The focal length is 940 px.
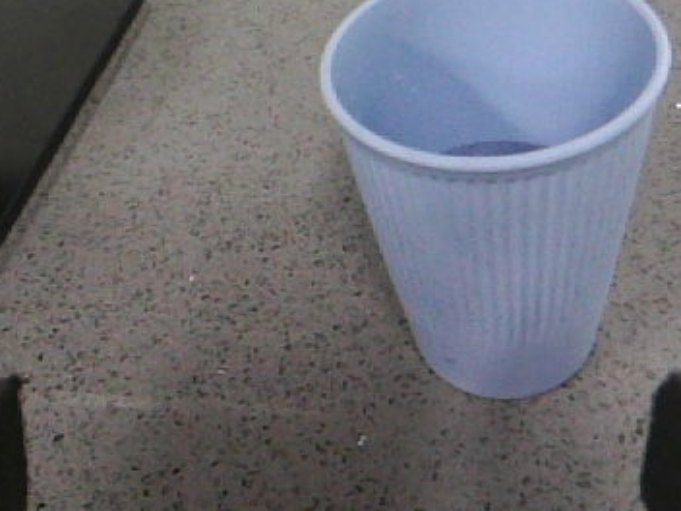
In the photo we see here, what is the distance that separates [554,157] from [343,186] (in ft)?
0.553

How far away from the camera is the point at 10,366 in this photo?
325mm

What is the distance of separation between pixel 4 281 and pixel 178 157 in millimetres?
83

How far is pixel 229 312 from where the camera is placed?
32.7 centimetres

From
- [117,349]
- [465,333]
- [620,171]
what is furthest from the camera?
[117,349]

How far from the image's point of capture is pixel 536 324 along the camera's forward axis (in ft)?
0.824

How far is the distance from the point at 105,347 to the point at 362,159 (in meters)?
0.144

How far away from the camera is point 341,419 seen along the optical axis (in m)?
0.291

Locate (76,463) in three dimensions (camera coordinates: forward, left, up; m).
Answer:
(0.295, 0.080, -0.063)

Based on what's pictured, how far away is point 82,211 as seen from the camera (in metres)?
0.374

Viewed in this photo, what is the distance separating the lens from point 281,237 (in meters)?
0.348

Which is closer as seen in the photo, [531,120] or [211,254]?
[531,120]

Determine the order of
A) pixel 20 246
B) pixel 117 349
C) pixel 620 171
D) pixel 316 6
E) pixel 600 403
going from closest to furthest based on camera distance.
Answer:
1. pixel 620 171
2. pixel 600 403
3. pixel 117 349
4. pixel 20 246
5. pixel 316 6

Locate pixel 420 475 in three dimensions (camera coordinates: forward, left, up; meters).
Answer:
(0.275, -0.023, -0.062)

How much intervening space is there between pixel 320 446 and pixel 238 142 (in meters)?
0.151

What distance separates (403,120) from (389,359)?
77 mm

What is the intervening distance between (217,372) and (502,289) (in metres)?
0.112

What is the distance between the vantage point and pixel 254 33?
44.4 cm

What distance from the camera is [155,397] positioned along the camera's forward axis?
30.7 cm

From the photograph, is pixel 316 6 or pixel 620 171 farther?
pixel 316 6

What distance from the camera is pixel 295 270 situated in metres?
0.335

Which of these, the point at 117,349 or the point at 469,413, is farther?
the point at 117,349

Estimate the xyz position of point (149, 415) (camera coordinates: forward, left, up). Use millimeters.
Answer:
(303, 60, -50)
